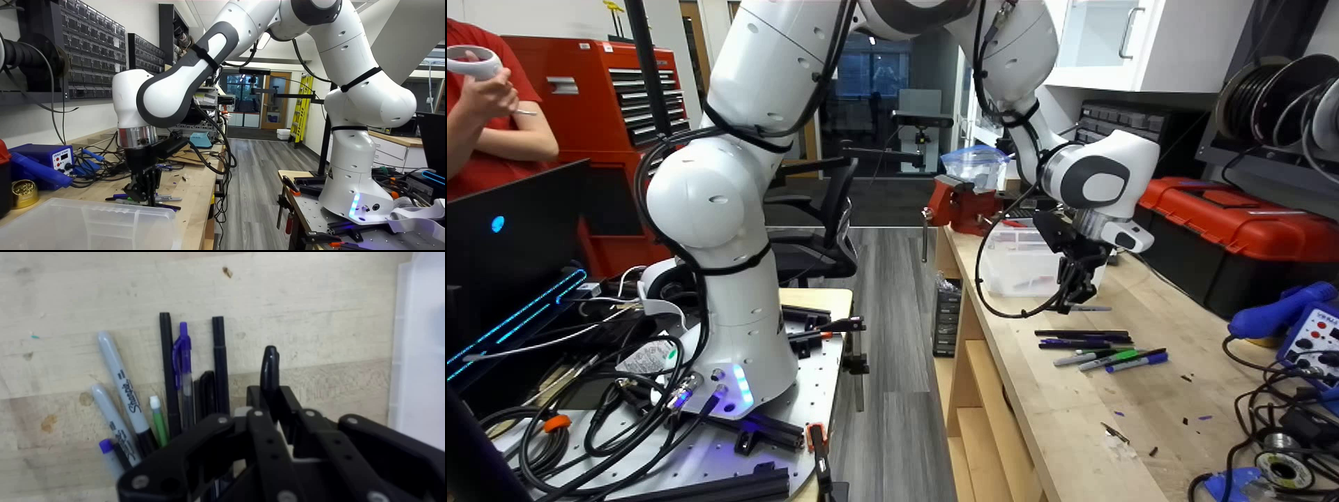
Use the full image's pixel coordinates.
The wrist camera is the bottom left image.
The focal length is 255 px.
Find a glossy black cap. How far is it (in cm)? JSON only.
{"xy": [269, 368], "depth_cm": 15.5}
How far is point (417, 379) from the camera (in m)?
0.21
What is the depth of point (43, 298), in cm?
19.3
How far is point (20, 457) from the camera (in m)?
0.22
